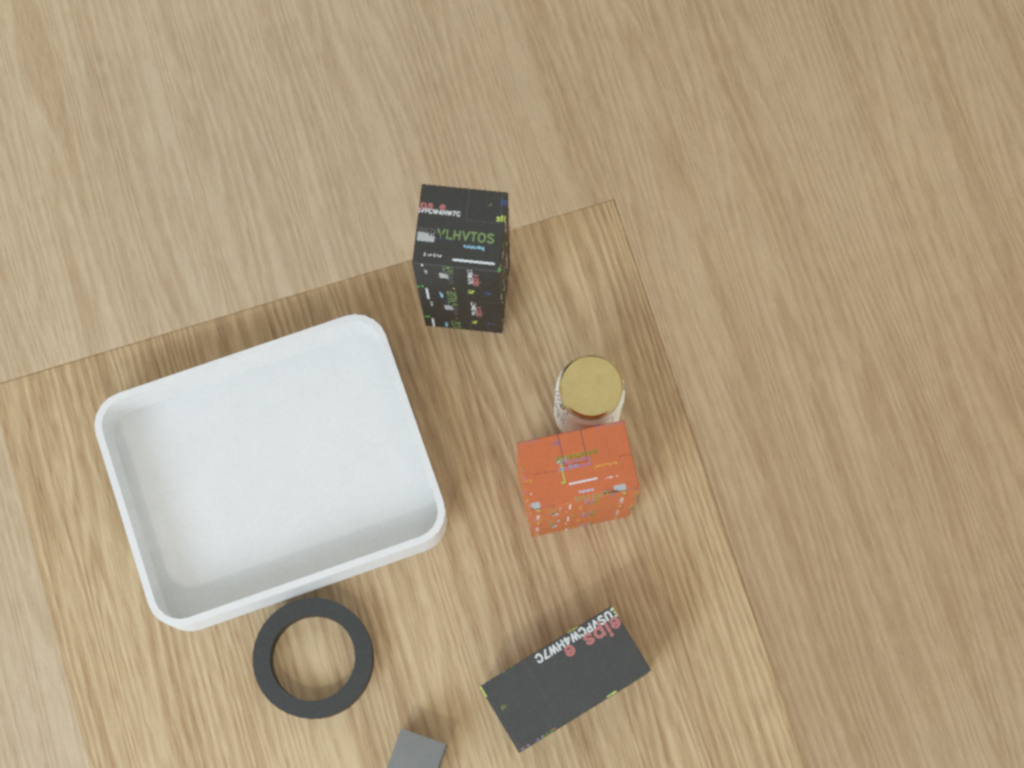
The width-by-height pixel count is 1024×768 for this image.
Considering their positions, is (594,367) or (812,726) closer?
(594,367)

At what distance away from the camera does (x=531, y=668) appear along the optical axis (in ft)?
5.130

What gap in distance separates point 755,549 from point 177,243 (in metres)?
0.898

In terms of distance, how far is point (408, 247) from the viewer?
2526 mm

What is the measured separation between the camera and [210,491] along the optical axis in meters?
1.676

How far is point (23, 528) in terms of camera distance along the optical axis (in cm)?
244.6

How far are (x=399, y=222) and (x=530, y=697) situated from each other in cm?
110.6

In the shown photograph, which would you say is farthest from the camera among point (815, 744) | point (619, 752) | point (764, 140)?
point (764, 140)

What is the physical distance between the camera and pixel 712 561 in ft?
5.453

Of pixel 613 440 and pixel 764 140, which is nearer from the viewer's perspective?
pixel 613 440

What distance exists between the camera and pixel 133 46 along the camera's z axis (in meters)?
2.592

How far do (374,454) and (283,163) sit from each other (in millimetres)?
967

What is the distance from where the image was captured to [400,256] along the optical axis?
2.523 meters

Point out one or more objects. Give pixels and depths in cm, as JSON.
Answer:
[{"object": "box", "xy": [565, 679], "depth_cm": 156.1}]

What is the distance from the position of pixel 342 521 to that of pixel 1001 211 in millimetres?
1255

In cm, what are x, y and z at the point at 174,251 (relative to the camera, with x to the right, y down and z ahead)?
(-46.8, -18.4, 252.7)

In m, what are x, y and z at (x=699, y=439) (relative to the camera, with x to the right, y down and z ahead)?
(0.254, 0.075, 2.466)

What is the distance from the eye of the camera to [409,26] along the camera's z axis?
2.595 meters
